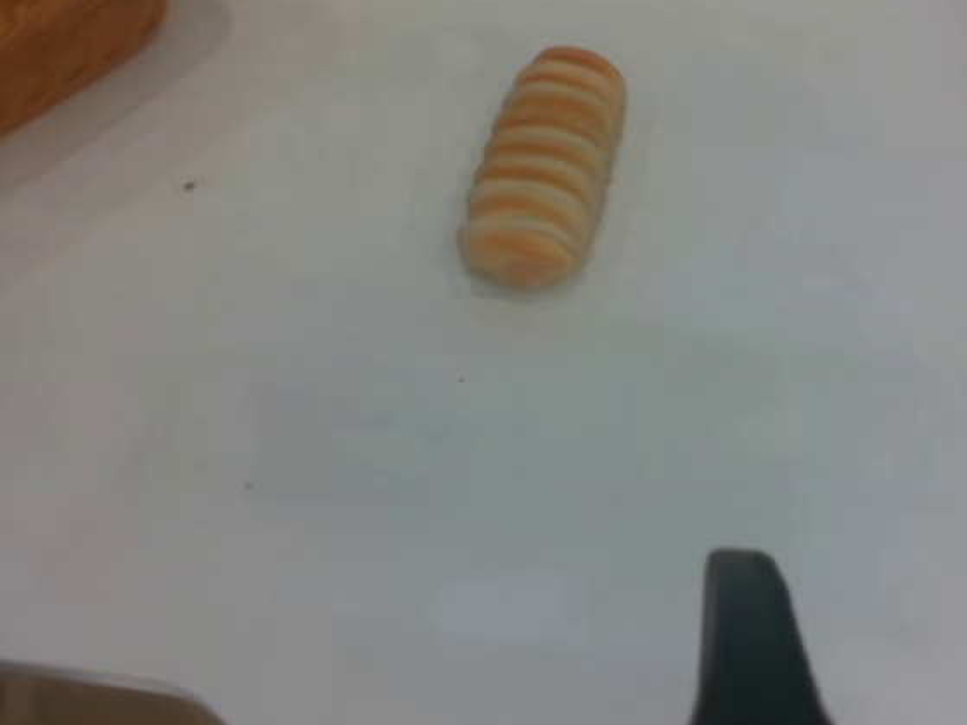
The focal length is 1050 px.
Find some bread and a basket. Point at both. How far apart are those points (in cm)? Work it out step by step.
Bread: pixel (542, 166), depth ≈ 50.1 cm
Basket: pixel (71, 18), depth ≈ 49.9 cm
Gap in the image plane ≈ 23.1 cm
Depth gap = 50.1 - 49.9 = 0.2 cm
Distance = sqrt(gap in the image plane^2 + depth gap^2) = sqrt(23.1^2 + 0.2^2) = 23.1 cm
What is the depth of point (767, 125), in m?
0.578
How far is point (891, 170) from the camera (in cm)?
56.5
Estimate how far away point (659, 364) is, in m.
0.495
